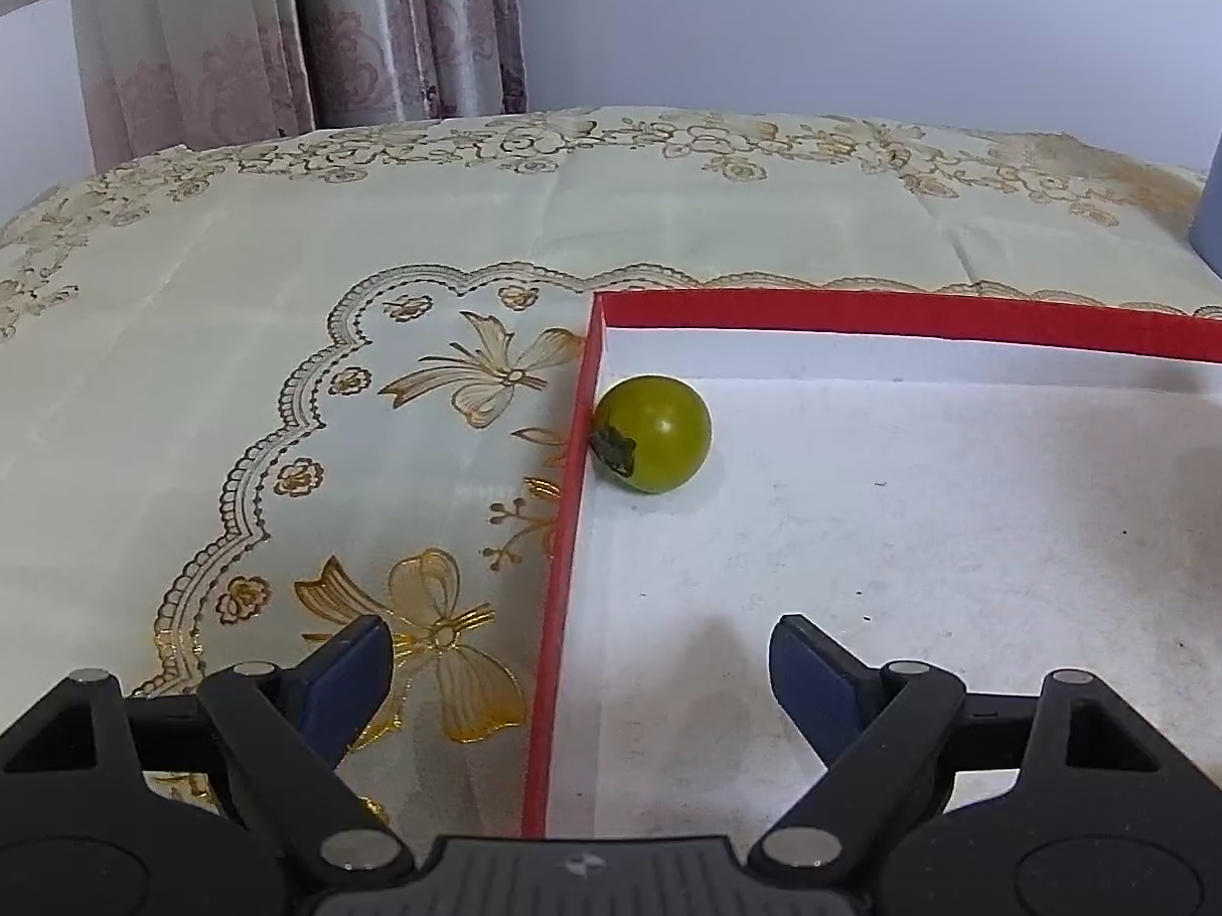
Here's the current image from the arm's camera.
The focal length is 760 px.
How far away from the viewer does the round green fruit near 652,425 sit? About 8.3 in.
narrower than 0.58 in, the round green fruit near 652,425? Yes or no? No.
